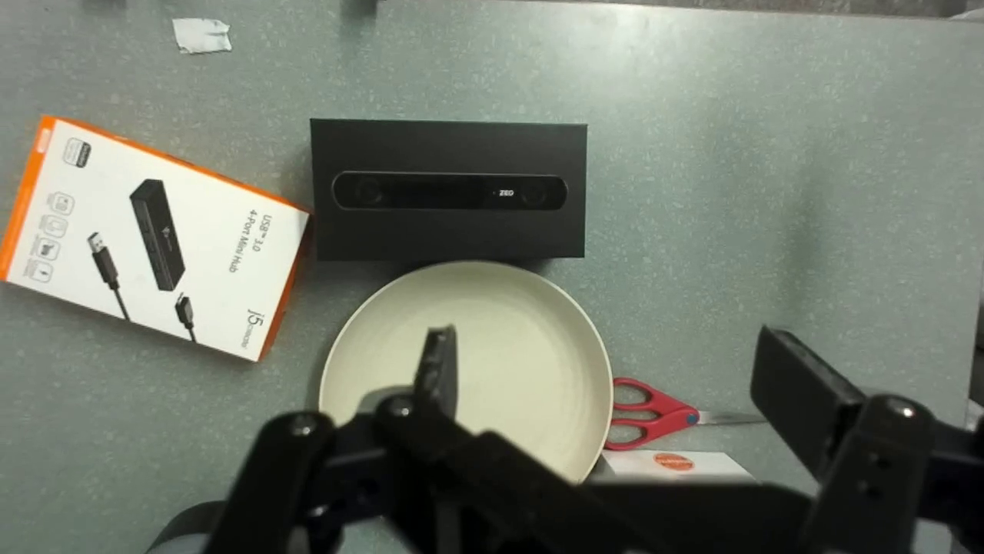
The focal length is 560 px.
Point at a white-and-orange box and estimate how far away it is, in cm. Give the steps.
Location: (167, 243)
Opposite edges: (128, 318), (180, 160)
Size in pixels = √((180 - 128)² + (318 - 160)²) = 166 px
Actual size ≈ 12.6 cm
Distance from the camera = focal length · actual size / size in pixels = 560 · 12.6 / 166 = 42.5 cm
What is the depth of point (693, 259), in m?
0.52
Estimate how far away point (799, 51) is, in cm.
50.7
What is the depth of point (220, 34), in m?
0.44
